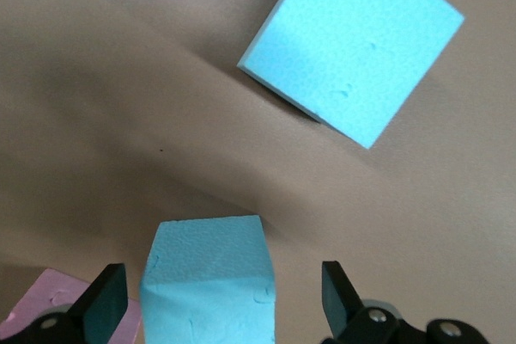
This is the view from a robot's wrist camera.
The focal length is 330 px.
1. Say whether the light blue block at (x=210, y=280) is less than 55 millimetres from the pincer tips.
Yep.
